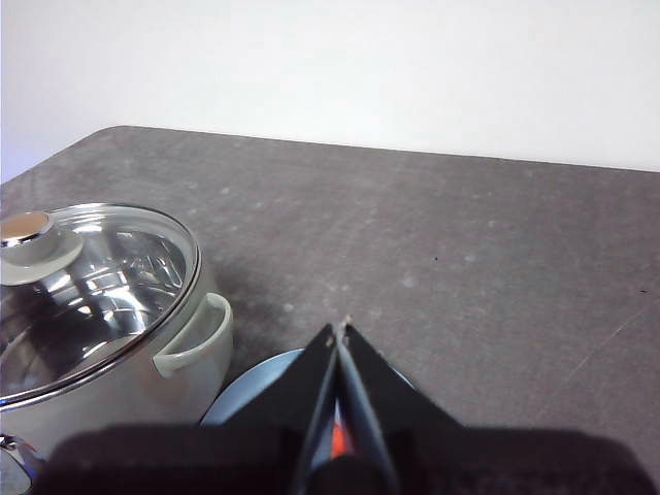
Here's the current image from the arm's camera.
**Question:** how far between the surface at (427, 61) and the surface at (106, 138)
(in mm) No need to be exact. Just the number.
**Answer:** 659

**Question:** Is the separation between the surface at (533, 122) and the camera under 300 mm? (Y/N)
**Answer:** N

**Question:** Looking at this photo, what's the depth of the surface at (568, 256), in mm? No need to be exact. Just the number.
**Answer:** 552

